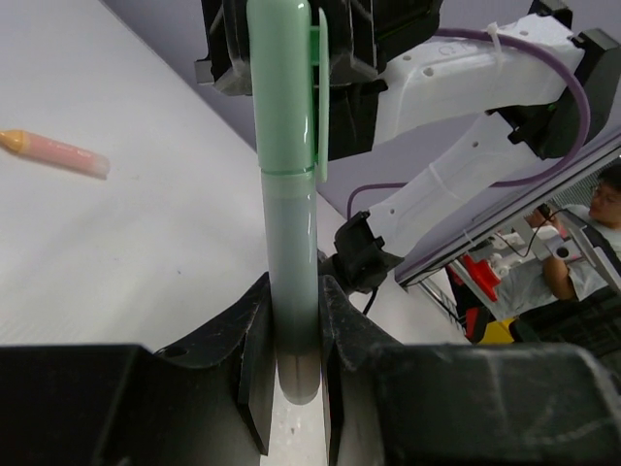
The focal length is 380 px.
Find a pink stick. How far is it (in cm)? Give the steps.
Location: (59, 152)
Opposite edges: (50, 165), (57, 141)
Size in pixels = sqrt((57 - 50)**2 + (165 - 141)**2) = 25 px
Real size ~ 2.4 cm
Distance from the camera = focal length * real size / size in pixels = 380 * 2.4 / 25 = 36.5 cm
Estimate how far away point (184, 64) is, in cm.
69.6
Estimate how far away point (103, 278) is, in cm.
32.8
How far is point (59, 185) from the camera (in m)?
0.35
